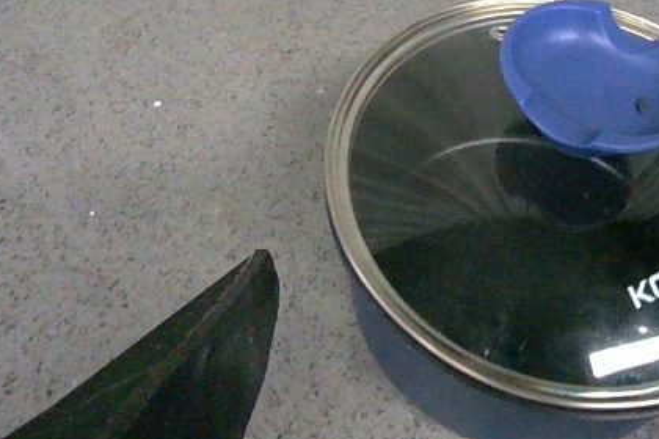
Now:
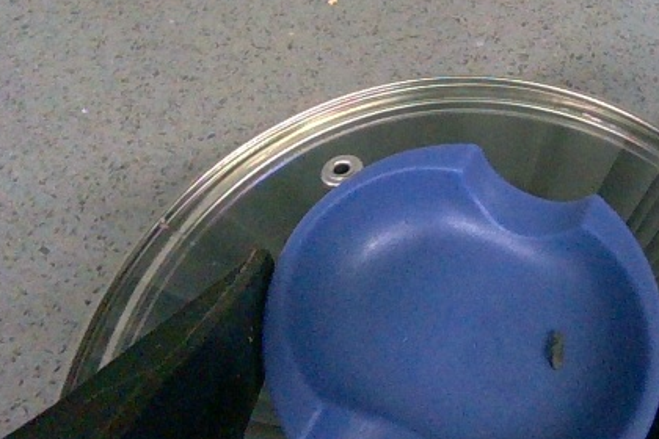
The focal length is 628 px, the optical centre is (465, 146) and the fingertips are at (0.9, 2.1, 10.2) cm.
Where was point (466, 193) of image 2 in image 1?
[599, 25]
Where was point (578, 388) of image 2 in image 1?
[654, 118]
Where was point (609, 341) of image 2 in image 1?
out of view
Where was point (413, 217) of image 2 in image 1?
[572, 29]
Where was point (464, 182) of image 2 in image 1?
[599, 18]
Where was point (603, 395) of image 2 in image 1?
out of view
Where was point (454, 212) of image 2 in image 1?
[593, 32]
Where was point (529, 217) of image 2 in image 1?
[633, 42]
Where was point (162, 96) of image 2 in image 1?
[318, 9]
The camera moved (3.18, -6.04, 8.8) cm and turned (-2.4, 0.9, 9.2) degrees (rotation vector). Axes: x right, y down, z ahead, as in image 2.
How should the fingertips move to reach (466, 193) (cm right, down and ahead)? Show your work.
In image 1: (599, 25)
Lens distortion: small
Without the rotation = (599, 25) rotated by (2.4, -0.9, -9.2) degrees = (567, -21)
Shift in y = -21 - 193 = -214 px
Pixels from centre = -21 - 146 = -167 px
Depth = (focal length * move down - pixels from centre * move ahead) / shift = (628 * (-6.04) - (-167) * 8.8) / (-214) = (-3793.12 - (-1469.6)) / (-214) = -2323.52 / (-214) = 10.9 cm
Right of the camera = (x - centre x) * depth / focal length = (466 - 465) * 10.9 / 628 = 0.0 cm
Down from the camera = (y - centre y) * depth / focal length = (193 - 146) * 10.9 / 628 = 0.8 cm
From the fingertips = (right, down, depth) - fingertips = (0.0, 0.8, 10.9) - (0.9, 2.1, 10.2) = (-0.9, -1.3, 0.7) cm
Between the fingers? maybe
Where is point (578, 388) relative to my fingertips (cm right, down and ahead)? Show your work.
In image 1: (654, 118)
Lens distortion: small
Without the rotation = (654, 118) rotated by (2.4, -0.9, -9.2) degrees = (635, 63)
Shift in y = 63 - 388 = -325 px
Pixels from centre = 63 - 146 = -83 px
Depth = (focal length * move down - pixels from centre * move ahead) / shift = (628 * (-6.04) - (-83) * 8.8) / (-325) = (-3793.12 - (-730.4)) / (-325) = -3062.72 / (-325) = 9.4 cm
Right of the camera = (x - centre x) * depth / focal length = (578 - 465) * 9.4 / 628 = 1.7 cm
Down from the camera = (y - centre y) * depth / focal length = (388 - 146) * 9.4 / 628 = 3.6 cm
From the fingertips = (right, down, depth) - fingertips = (1.7, 3.6, 9.4) - (0.9, 2.1, 10.2) = (0.8, 1.5, -0.8) cm
Between the fingers? yes
